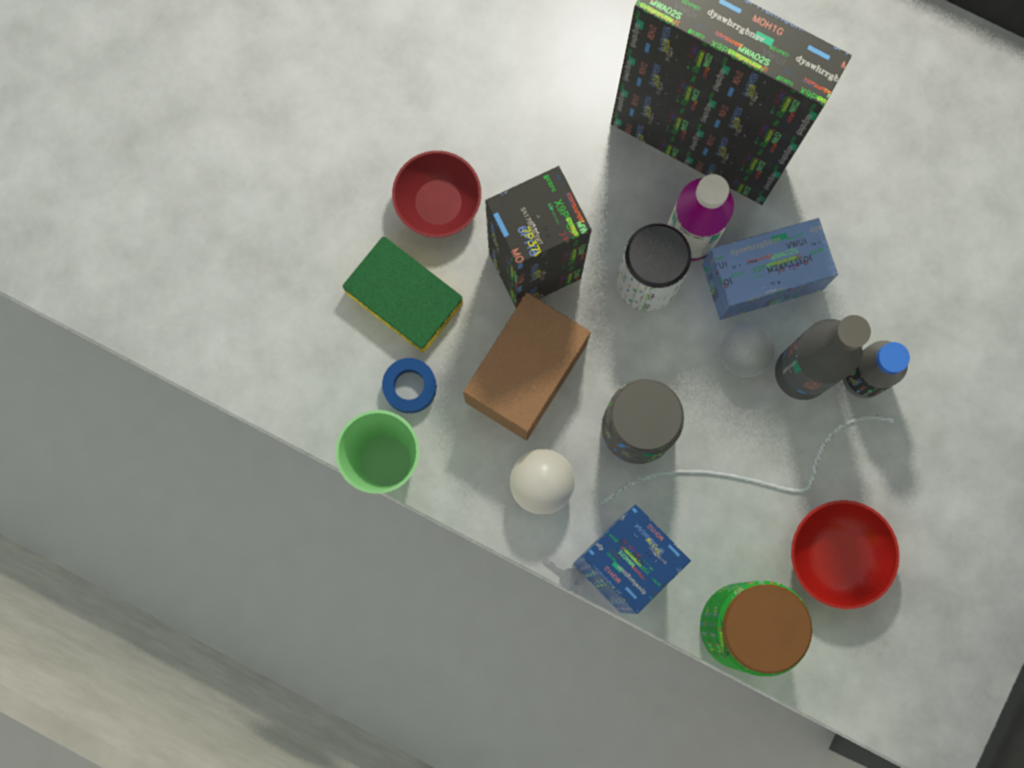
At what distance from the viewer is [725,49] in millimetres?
1243

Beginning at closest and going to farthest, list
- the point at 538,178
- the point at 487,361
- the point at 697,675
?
the point at 538,178 < the point at 487,361 < the point at 697,675

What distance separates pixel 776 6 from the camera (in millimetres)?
1579

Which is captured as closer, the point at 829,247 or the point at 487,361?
the point at 487,361

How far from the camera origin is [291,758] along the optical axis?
1.58 m

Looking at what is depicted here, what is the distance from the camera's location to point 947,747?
145.7 centimetres

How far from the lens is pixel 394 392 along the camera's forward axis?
149.4 cm

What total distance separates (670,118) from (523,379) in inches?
12.00

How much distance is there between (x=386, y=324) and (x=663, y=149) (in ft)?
1.16

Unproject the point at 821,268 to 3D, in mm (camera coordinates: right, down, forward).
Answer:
(317, -118, 1459)

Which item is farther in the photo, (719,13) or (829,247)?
(829,247)

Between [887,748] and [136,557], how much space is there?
116.9 centimetres

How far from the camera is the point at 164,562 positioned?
213.4 centimetres

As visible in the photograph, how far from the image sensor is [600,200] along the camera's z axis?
154.5cm

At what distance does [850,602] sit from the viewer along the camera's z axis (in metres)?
1.46

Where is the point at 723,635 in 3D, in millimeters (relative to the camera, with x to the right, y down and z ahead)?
(198, 235, 1333)

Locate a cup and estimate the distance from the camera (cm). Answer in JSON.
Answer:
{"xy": [377, 451], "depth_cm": 150.0}

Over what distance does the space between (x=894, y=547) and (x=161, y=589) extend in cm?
114.2
